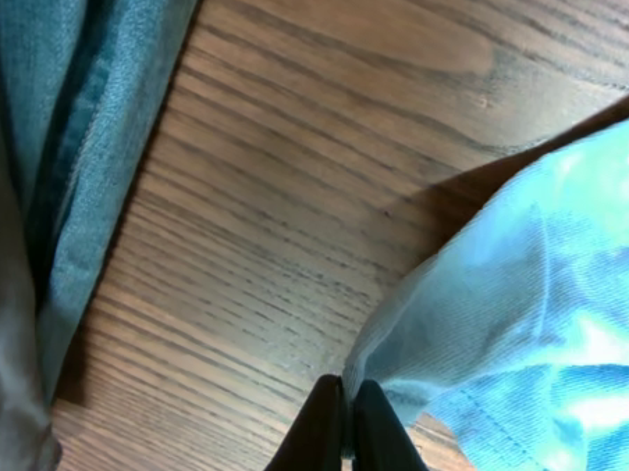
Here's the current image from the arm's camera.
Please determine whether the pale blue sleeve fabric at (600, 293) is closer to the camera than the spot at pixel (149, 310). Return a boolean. True
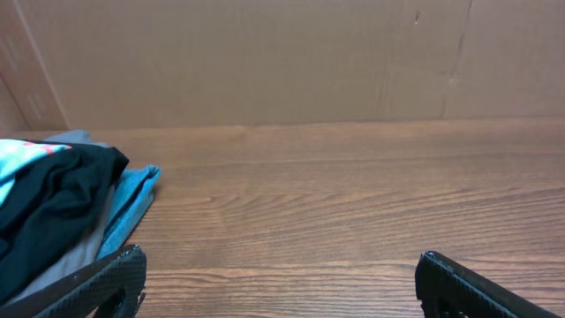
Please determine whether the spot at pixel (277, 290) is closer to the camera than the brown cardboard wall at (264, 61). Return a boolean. True
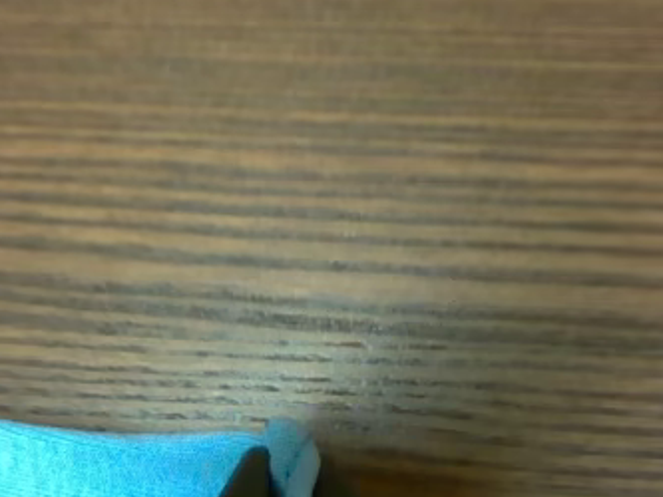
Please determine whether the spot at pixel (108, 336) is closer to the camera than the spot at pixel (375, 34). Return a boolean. True
